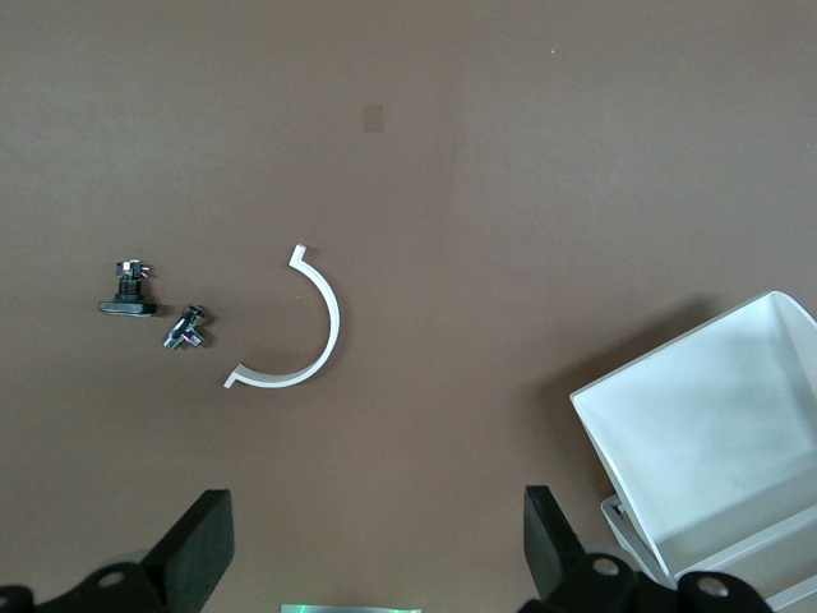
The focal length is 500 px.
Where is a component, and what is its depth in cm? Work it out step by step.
Location: (129, 300)
Opposite edges: (128, 261), (128, 314)
Size in pixels = 314 − 261 = 53 px
Physical size ≈ 6.3 cm
Distance from the camera = focal length × physical size ÷ size in pixels = 500 × 6.3 ÷ 53 = 59.4 cm
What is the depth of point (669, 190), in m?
0.58
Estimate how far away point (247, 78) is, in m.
0.55
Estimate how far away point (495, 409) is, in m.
0.63
